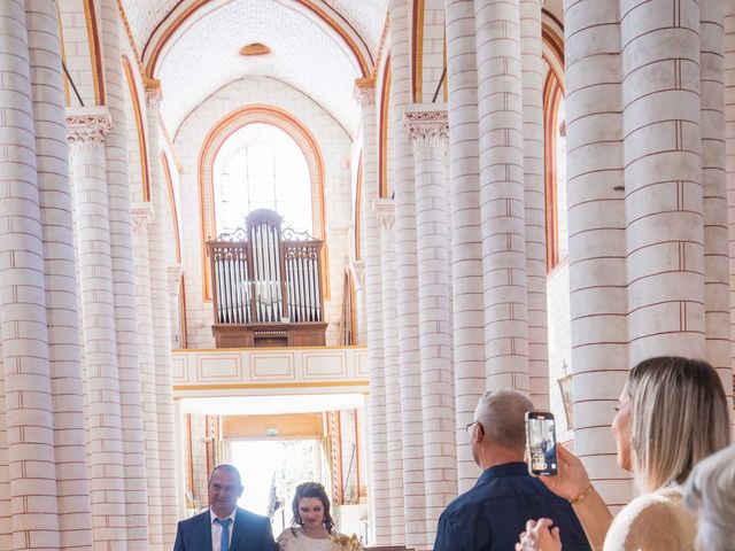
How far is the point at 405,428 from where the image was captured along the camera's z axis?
17.5 metres

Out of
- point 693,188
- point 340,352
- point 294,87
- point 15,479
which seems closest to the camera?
point 693,188

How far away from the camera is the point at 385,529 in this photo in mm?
20734

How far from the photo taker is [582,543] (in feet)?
12.3

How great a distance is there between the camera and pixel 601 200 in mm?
6949

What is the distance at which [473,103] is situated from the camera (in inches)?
466

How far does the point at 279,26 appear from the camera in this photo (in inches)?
1078

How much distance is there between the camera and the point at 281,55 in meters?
28.9

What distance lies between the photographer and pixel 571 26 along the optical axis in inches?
287

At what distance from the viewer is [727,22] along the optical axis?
10039 millimetres

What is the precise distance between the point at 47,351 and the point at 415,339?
7.44m

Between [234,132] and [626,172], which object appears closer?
[626,172]

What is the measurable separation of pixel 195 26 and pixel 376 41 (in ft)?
15.3

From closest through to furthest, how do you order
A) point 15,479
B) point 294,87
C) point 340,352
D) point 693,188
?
point 693,188 < point 15,479 < point 340,352 < point 294,87

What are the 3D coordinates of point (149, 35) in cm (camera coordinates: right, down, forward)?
(-433, -478, 2353)

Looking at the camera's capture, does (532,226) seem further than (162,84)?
No

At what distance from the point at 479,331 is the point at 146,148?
1241cm

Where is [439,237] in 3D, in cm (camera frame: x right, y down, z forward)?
(98, -52, 1612)

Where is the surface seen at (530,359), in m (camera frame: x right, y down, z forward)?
(1.55, 0.80, 11.28)

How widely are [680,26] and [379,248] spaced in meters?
15.4

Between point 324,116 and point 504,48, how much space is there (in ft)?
64.9

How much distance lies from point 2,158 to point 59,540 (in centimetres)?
374

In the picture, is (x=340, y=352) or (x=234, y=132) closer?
(x=340, y=352)
